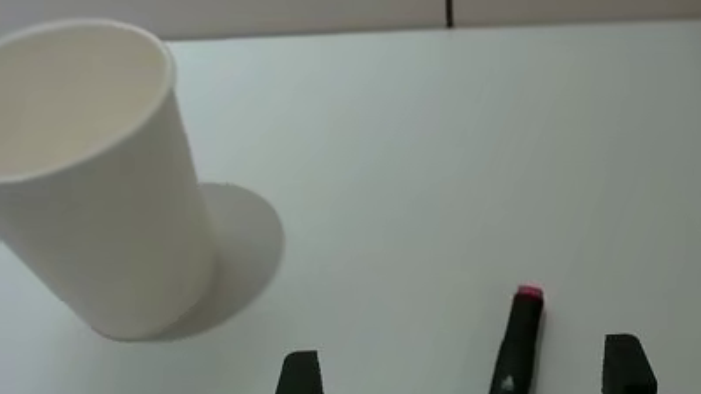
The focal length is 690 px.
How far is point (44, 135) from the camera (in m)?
0.28
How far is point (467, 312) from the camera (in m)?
0.31
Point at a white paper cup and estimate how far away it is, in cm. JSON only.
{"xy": [76, 177], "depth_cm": 23.0}
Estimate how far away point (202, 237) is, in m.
0.30
